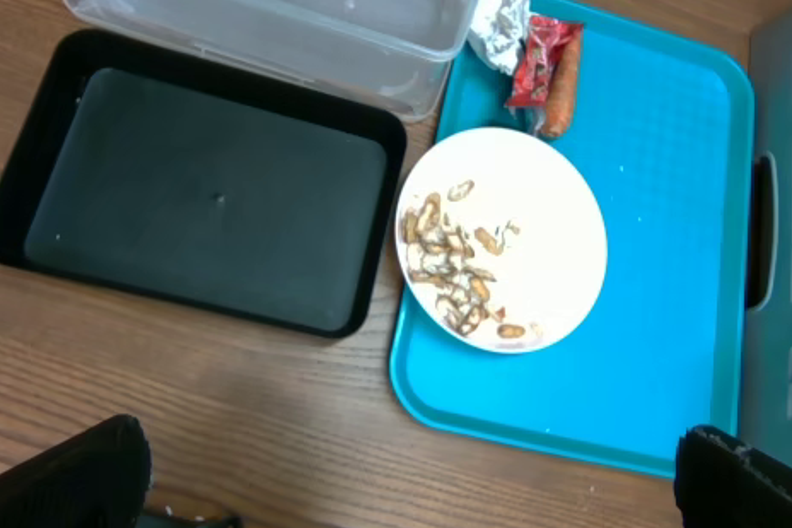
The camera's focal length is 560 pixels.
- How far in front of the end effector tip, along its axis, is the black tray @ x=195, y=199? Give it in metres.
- About 0.340 metres
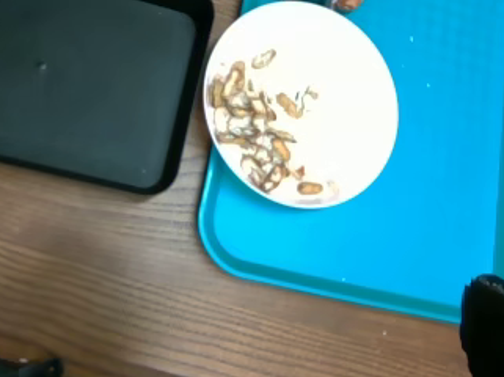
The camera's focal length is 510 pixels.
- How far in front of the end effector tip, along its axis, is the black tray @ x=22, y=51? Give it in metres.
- About 0.350 metres
